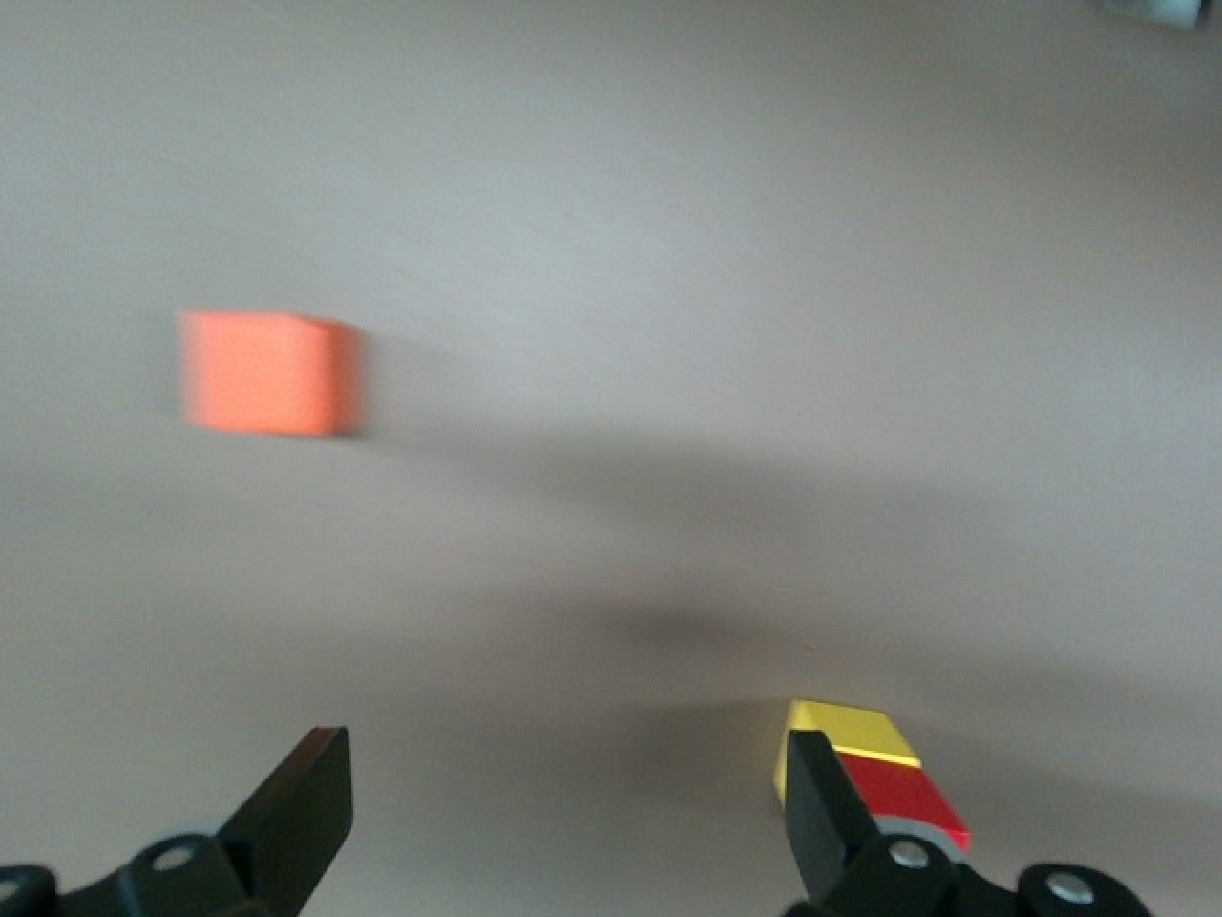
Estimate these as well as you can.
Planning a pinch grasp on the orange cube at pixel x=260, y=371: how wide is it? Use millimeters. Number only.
51
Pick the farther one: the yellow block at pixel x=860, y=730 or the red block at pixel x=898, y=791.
yellow block
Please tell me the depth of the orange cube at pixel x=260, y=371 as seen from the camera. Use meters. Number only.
0.316
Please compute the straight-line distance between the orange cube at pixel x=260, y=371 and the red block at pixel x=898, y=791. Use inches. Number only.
12.9
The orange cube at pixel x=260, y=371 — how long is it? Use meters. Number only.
0.089
